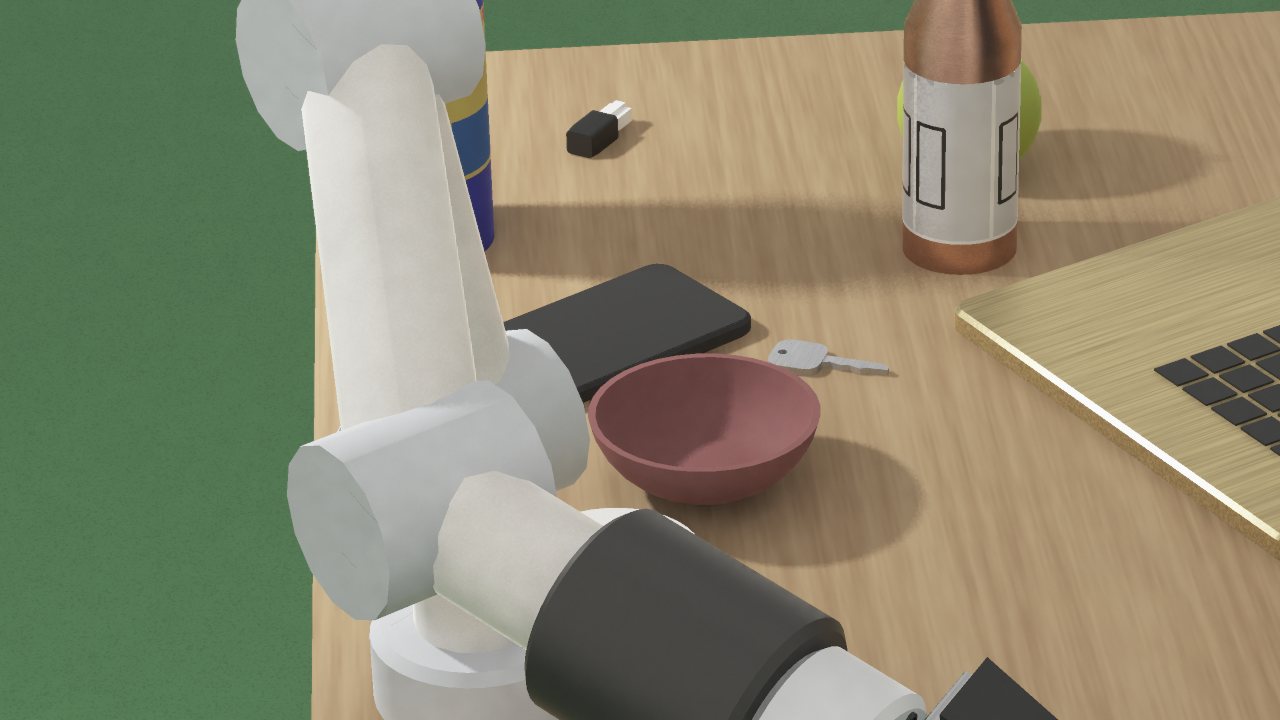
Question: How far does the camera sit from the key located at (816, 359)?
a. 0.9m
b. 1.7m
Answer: b.

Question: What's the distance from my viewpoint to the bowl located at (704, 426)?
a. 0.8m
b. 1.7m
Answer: b.

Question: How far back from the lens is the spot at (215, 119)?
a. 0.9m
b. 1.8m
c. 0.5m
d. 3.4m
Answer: d.

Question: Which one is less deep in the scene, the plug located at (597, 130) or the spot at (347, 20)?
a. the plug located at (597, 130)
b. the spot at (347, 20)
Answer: b.

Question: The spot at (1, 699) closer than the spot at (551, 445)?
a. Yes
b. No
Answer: b.

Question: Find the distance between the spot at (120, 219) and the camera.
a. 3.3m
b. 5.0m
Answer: a.

